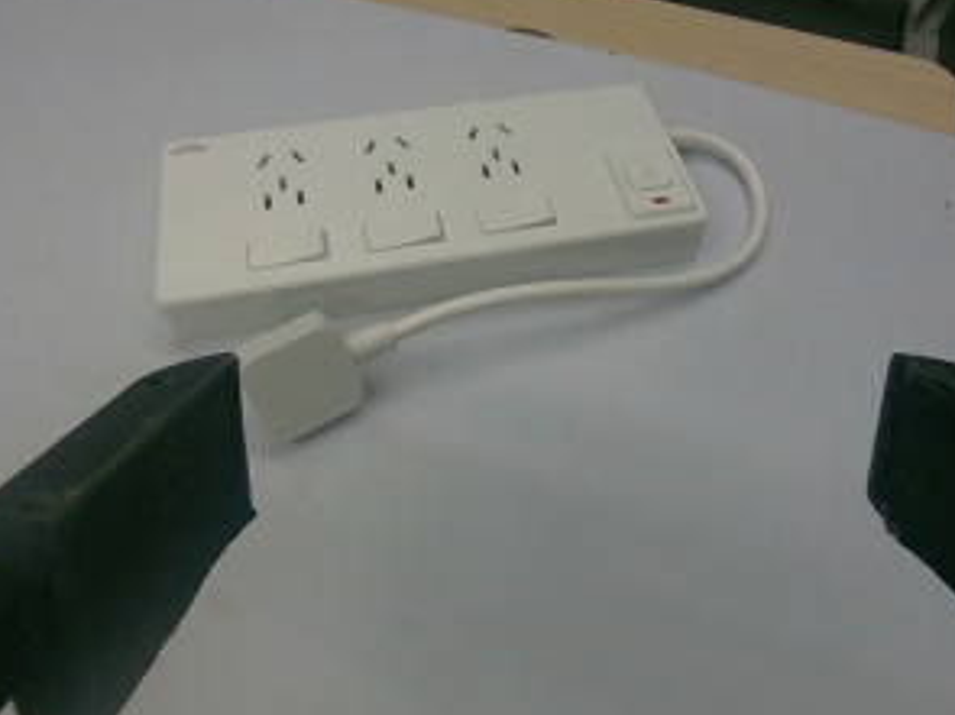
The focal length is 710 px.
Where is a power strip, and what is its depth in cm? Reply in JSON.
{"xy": [348, 218], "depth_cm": 27.3}
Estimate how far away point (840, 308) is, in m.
0.287
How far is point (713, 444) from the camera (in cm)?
25.2
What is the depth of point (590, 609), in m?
0.220
